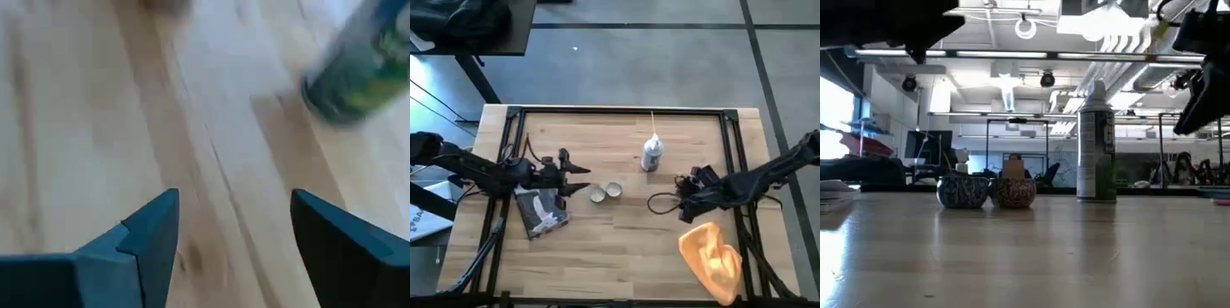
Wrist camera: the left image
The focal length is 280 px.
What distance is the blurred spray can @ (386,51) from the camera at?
16 cm

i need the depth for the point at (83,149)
21 cm

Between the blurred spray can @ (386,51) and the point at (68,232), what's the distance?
23 cm

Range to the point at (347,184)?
22 cm

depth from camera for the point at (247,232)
20 cm

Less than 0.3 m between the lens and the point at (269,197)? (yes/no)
Yes

